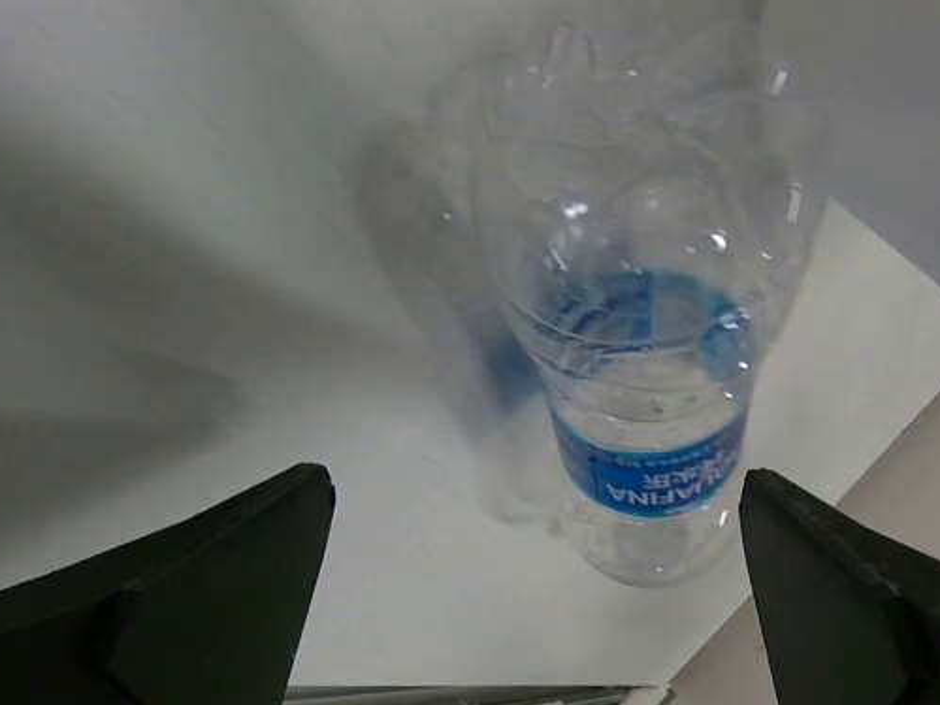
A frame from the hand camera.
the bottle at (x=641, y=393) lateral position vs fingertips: Right by 2.5 cm
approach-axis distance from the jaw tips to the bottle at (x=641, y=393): 3.6 cm
